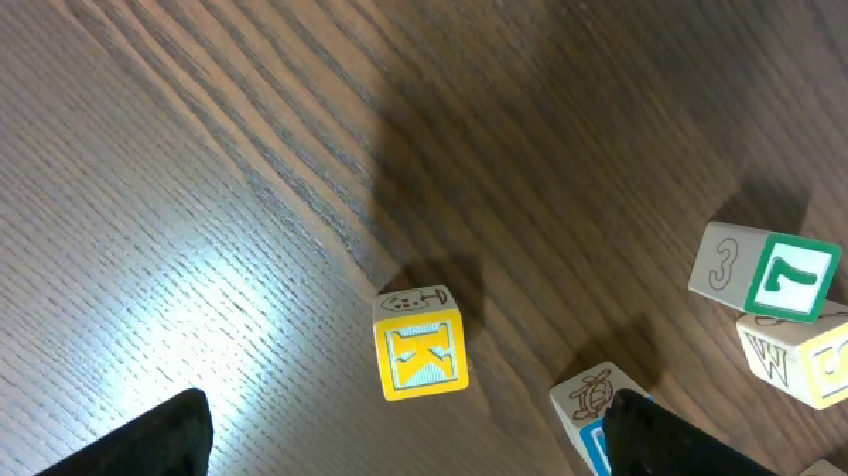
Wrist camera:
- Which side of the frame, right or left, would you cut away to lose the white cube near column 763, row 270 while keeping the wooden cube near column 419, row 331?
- Right.
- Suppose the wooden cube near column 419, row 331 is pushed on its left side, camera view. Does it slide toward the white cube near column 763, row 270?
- Yes.
